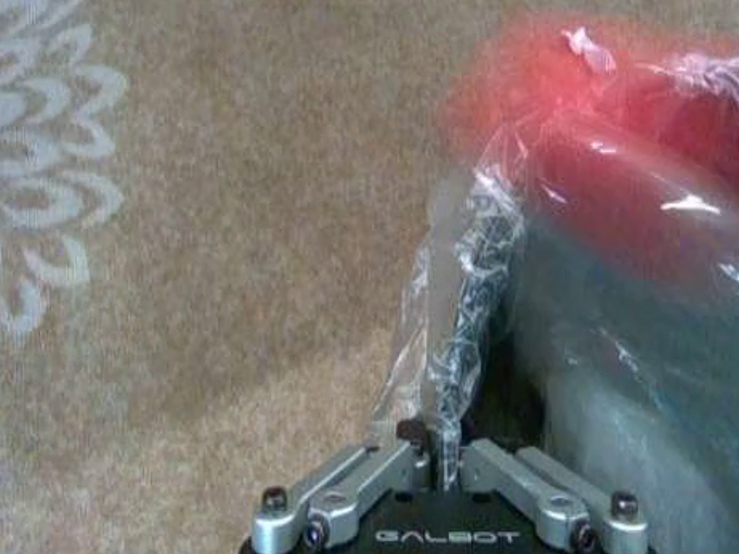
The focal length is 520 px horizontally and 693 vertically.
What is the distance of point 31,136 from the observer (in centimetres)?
49.2

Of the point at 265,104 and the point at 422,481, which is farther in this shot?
the point at 265,104

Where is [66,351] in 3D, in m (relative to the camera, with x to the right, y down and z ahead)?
(-0.247, 0.045, 0.443)

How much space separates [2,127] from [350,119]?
1.047 feet

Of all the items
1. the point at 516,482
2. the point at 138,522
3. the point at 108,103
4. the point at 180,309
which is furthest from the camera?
the point at 108,103

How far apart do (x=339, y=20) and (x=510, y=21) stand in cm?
21.4

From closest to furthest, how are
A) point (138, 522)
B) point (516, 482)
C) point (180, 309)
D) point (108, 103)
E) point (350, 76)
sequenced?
point (516, 482)
point (138, 522)
point (180, 309)
point (108, 103)
point (350, 76)

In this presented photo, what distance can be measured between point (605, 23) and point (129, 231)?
1.949 feet

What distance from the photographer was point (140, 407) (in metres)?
0.439

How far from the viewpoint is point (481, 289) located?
0.572 ft

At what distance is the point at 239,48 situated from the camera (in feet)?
1.824

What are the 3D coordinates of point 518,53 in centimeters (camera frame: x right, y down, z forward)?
(18.1, -20.4, 61.6)

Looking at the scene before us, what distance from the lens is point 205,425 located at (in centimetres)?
44.2

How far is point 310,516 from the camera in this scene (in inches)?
5.16

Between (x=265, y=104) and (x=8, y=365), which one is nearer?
(x=8, y=365)

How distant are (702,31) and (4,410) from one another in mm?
857

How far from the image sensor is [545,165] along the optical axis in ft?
0.626

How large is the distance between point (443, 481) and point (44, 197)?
454 mm

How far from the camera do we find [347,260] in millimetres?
504

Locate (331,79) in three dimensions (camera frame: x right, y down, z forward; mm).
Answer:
(-41, -161, 563)

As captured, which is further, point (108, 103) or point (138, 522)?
point (108, 103)

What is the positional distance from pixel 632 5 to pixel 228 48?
20.75 inches

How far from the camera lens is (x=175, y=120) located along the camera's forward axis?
52.0 centimetres
